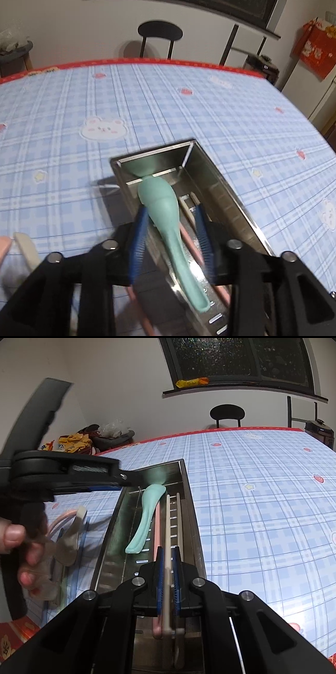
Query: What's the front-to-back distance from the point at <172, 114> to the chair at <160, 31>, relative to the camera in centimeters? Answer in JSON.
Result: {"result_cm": 50.2}
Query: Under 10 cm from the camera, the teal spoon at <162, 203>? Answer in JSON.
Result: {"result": false}
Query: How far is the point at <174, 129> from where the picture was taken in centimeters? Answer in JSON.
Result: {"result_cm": 26.7}
